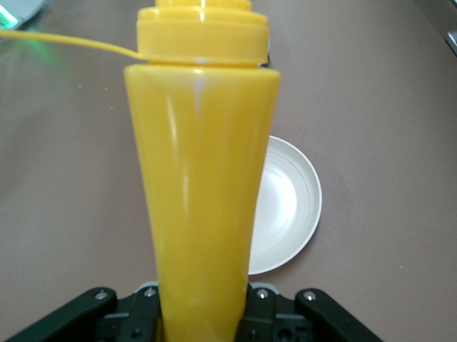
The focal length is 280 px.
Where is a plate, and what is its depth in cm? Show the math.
Position in the image: (289, 199)
Edges: (278, 265), (298, 150)
Size in the image = √((298 − 278)² + (265 − 150)²) = 117 px
Real size ≈ 15.4 cm
Depth = focal length × real size ÷ size in the image = 280 × 15.4 ÷ 117 = 36.9 cm
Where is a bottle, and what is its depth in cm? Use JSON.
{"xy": [202, 96], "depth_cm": 6.3}
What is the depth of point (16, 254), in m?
0.434
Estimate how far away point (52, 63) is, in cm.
66.2
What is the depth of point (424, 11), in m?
0.477
